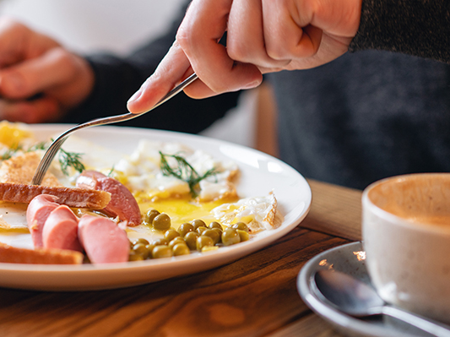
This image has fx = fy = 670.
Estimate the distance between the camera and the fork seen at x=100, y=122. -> 39 cm
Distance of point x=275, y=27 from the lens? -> 34 cm
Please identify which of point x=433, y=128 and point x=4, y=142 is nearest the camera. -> point x=4, y=142
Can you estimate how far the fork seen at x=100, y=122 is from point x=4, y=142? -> 12 cm
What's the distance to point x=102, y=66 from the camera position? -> 67 cm
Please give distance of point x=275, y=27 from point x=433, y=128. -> 29 cm
